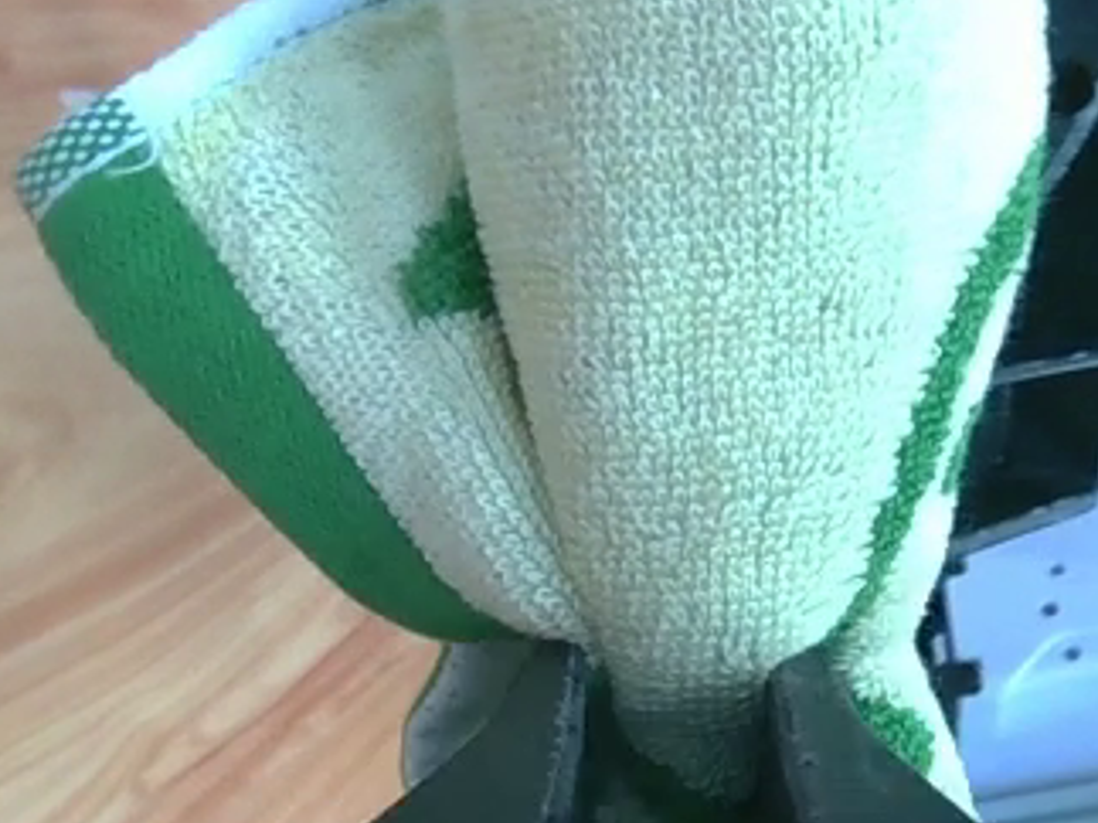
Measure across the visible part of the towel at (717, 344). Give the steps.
Actual span ≈ 8.3 cm
Edges: (371, 608), (1045, 96)
Apparent span = sqrt((1045 - 371)^2 + (608 - 96)^2) = 846 px
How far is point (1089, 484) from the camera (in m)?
0.208
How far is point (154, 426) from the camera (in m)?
0.373
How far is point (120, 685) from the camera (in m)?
0.339
